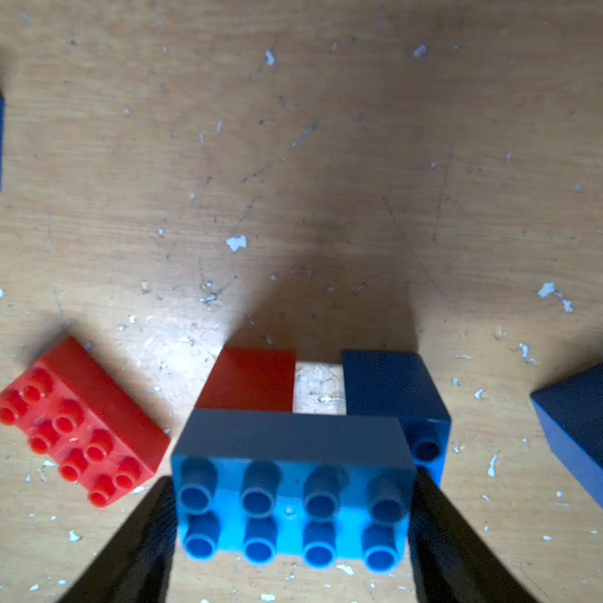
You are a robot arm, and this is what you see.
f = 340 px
With col = 1 - int(2 * x / width), which index would the red-orange square brick at [81, 421] get, column 0 or column 1?
(A) column 0
(B) column 1
B
After mirroring the image left-to-right, would the red-orange square brick at [81, 421] sit to the left or right of the light blue long studded brick at [292, 484]?
(A) right
(B) left
A
Suppose a detector swapped the horizontal pixel positions of the dark blue square leg brick at [389, 386] and the light blue long studded brick at [292, 484], with x growing rightward. Would the x-value it gives the dark blue square leg brick at [389, 386] be too small or too large?
(A) too small
(B) too large
A
